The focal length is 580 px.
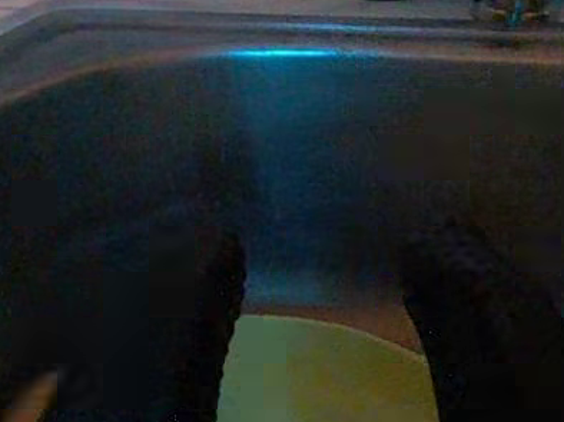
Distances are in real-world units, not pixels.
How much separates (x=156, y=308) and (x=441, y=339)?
0.040 m

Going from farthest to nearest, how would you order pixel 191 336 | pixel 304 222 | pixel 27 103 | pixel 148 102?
pixel 304 222 > pixel 148 102 > pixel 27 103 > pixel 191 336

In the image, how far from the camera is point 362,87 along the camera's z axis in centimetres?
29.0

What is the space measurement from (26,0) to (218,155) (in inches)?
6.66

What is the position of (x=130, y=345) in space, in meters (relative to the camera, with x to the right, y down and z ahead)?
(-0.018, 0.016, 0.066)

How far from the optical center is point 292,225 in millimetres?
328

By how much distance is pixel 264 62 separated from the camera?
291 millimetres

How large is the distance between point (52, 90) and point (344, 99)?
0.468ft

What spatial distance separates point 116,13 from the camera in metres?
0.321

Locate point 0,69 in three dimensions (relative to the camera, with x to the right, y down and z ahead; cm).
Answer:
(-13.3, -6.7, 26.5)

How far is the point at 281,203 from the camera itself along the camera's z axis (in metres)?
0.323

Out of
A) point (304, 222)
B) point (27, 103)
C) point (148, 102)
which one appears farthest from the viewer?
point (304, 222)

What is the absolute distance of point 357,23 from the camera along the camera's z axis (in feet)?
0.978

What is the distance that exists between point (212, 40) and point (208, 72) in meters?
0.020

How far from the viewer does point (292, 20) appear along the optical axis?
302 mm

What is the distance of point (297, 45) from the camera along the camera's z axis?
0.952 feet

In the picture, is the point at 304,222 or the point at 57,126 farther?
the point at 304,222

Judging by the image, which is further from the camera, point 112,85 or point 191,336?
point 112,85

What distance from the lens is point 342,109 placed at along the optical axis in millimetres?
295

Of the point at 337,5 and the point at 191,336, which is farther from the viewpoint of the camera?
the point at 337,5

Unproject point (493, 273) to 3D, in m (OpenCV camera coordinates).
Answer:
(0.029, 0.009, 0.078)

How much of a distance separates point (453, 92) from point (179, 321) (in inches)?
9.72
